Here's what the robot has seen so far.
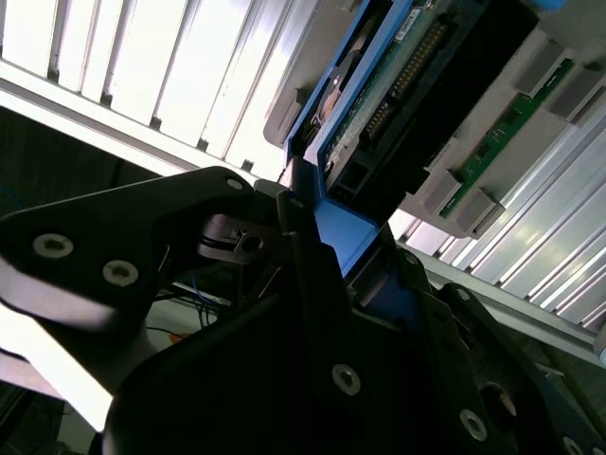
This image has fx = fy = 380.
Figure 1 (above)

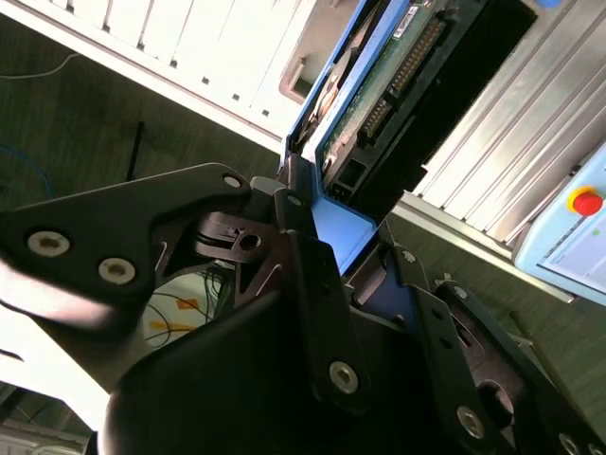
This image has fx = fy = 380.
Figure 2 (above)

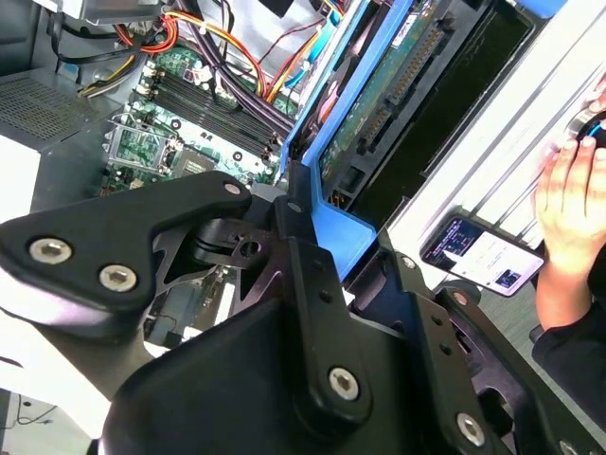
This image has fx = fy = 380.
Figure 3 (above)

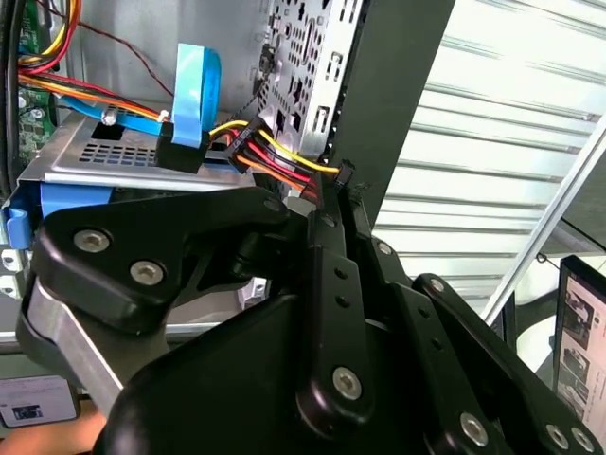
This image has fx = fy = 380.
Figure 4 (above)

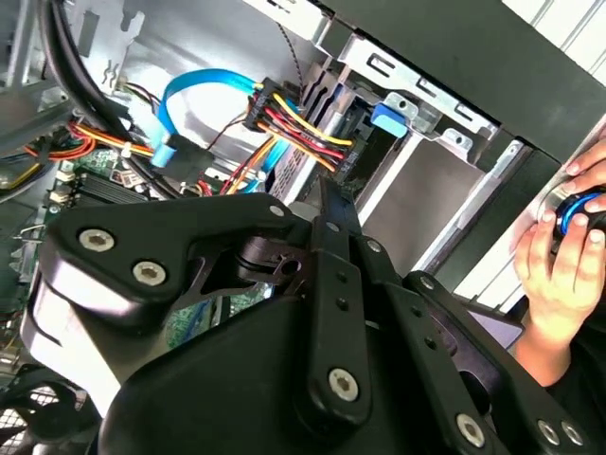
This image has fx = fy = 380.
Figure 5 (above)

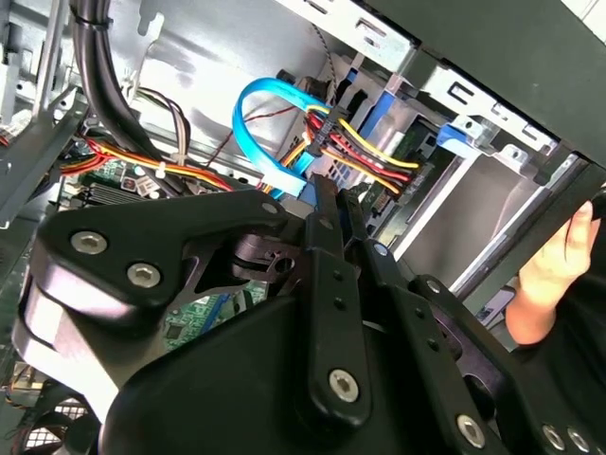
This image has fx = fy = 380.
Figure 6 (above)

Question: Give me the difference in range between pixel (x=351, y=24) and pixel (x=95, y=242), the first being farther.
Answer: 5 centimetres

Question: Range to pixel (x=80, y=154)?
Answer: 26 centimetres

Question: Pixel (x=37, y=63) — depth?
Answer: 24 centimetres

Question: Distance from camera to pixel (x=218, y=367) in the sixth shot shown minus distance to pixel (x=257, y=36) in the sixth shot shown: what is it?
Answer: -21 centimetres

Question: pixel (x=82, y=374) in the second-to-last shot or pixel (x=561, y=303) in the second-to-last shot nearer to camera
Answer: pixel (x=82, y=374) in the second-to-last shot

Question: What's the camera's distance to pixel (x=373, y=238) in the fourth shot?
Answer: 13 centimetres

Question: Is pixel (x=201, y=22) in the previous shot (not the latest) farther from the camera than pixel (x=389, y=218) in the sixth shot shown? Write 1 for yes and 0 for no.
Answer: 1

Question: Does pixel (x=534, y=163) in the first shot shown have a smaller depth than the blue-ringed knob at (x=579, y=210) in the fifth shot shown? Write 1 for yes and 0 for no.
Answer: 1

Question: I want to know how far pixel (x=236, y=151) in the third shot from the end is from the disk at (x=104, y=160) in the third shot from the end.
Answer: 8 centimetres

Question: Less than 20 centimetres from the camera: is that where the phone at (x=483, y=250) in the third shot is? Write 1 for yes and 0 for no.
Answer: 0

